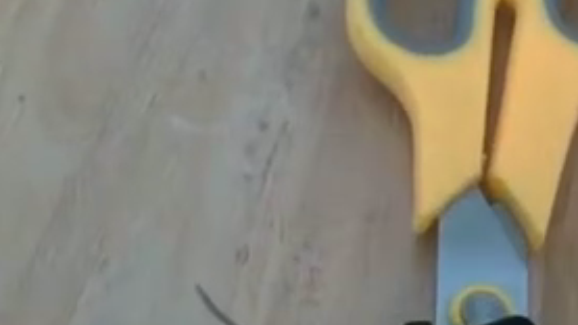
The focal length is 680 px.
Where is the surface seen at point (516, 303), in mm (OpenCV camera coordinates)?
(35, 22, 100)

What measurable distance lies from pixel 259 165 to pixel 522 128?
4.7 cm

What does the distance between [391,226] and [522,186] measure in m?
0.023

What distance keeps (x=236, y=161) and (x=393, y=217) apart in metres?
0.031

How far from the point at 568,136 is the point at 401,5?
0.048 metres

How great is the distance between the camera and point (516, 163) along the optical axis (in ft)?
0.361

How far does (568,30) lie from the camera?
0.397 ft

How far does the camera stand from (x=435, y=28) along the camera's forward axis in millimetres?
137

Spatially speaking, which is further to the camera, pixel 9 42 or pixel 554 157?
pixel 9 42

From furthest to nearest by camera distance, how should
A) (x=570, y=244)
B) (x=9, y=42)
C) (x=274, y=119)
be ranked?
(x=9, y=42) > (x=274, y=119) > (x=570, y=244)

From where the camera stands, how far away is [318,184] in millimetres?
119

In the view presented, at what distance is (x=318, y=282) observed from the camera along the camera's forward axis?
0.361 feet

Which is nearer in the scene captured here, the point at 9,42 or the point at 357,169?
the point at 357,169

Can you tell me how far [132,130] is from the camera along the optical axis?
134mm

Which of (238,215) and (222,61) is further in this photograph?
(222,61)

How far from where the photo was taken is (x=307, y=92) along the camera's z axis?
13.0 cm

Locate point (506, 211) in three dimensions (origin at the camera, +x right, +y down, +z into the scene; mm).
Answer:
(36, 8, 108)

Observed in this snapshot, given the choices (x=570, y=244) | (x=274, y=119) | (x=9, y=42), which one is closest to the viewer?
(x=570, y=244)

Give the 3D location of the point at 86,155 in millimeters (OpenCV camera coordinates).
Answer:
(-37, -1, 132)

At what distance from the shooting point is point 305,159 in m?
0.122

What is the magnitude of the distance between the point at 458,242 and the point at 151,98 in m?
0.067

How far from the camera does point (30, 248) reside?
12.3cm

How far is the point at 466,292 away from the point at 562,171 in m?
0.030
